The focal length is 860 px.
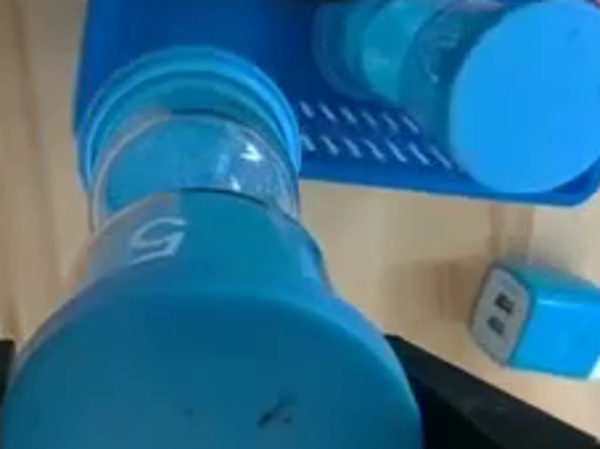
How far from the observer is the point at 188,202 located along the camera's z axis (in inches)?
4.18

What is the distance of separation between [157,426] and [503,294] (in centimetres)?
26.1

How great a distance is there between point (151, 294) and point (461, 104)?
133mm

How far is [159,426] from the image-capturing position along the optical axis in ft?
0.273

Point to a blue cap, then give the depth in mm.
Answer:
(543, 93), 203 mm

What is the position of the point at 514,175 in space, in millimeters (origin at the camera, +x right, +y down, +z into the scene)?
(47, -11, 209)

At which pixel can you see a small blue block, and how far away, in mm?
(540,320), 317 mm

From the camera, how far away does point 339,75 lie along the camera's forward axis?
0.261 m

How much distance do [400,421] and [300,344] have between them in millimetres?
14

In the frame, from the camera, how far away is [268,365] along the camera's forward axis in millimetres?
82

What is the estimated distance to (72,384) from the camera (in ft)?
0.264

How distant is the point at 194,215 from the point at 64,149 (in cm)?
19.0

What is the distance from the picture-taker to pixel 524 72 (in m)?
0.200

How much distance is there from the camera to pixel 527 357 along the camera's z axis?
323 mm

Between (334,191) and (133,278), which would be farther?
(334,191)

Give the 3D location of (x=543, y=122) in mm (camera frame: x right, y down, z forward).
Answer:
(52, -23, 206)

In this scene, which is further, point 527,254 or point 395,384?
point 527,254

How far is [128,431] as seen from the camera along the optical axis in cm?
8.3

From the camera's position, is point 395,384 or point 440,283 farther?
point 440,283
